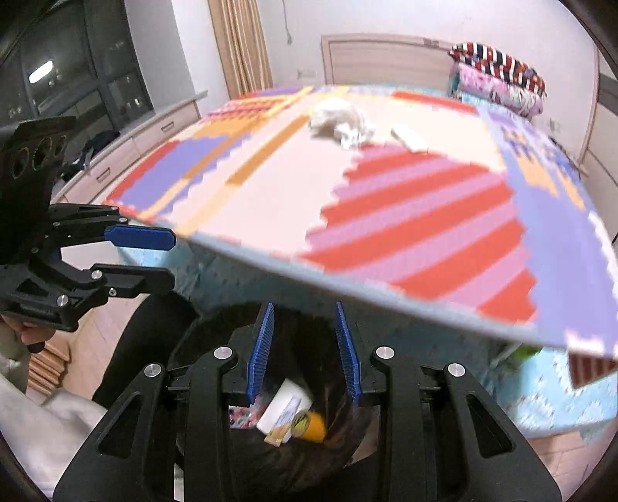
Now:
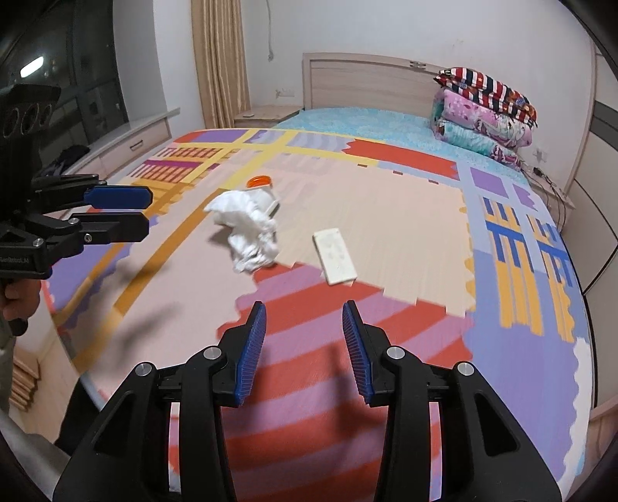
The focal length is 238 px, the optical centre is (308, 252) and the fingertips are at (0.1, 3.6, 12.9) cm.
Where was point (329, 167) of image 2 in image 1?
[385, 104]
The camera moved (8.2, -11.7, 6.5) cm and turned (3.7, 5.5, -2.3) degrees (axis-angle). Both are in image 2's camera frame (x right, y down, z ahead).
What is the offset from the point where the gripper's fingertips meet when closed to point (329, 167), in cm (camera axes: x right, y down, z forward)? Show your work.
Match in image 1: (385, 104)
Lens distortion: too large to triangulate
Depth: about 30.9 cm
Right of the camera: about 2.9 cm
Down from the camera: about -11.6 cm
Offset = (right, down, depth) - fingertips = (2.9, -11.6, 30.9) - (0.1, 3.6, 12.9) = (2.8, -15.2, 18.0) cm
If I closed now, would that point be between the fingertips? no
